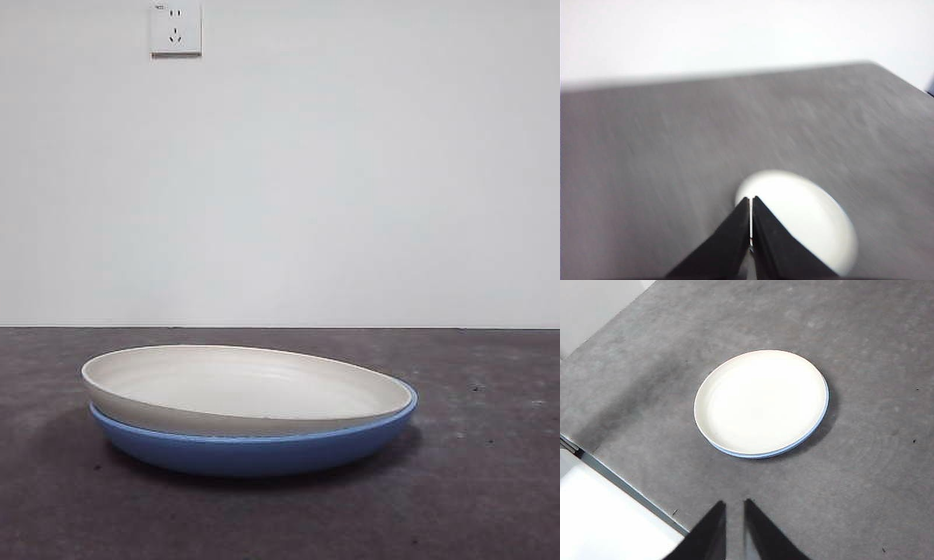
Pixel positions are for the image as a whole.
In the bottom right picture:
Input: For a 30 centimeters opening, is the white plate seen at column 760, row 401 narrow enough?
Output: Yes
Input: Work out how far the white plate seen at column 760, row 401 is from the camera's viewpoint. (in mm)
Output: Roughly 529 millimeters
